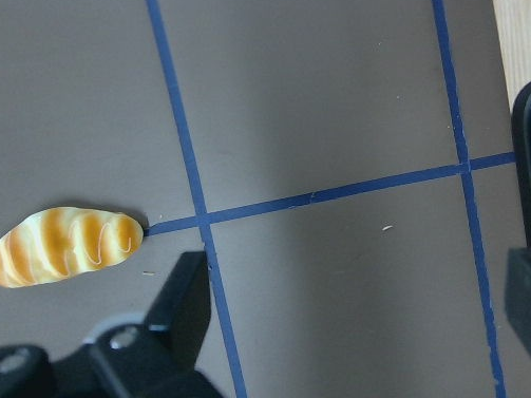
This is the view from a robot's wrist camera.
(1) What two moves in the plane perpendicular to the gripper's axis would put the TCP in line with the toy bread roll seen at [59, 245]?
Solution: 22.7 centimetres to the left, 9.1 centimetres down
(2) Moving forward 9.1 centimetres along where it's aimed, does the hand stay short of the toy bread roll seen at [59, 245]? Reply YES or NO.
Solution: YES
